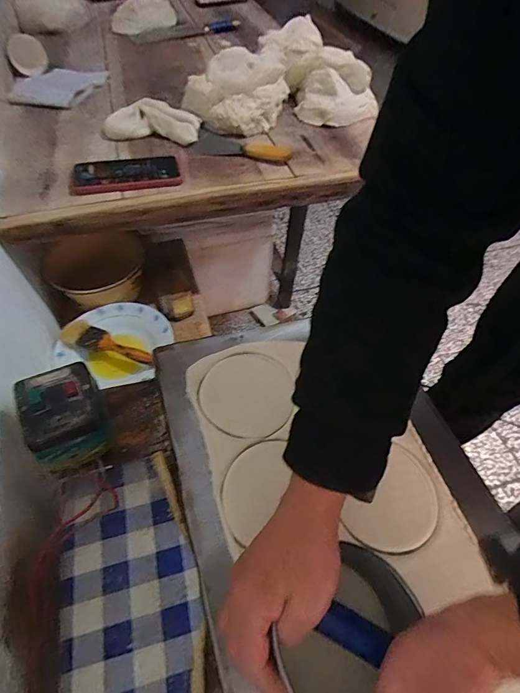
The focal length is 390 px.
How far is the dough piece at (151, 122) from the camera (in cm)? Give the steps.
Endpoints: (106, 118), (201, 124)
Real size ≈ 17.0 cm
Size in pixels = √((201 − 106)² + (124 − 118)²) = 95 px
Depth = focal length × real size ÷ size in pixels = 390 × 17.0 ÷ 95 = 69.8 cm
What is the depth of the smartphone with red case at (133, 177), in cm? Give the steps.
Endpoints: (70, 180), (180, 170)
Real size ≈ 17.6 cm
Size in pixels = √((180 − 70)² + (180 − 170)²) = 110 px
Depth = focal length × real size ÷ size in pixels = 390 × 17.6 ÷ 110 = 62.4 cm
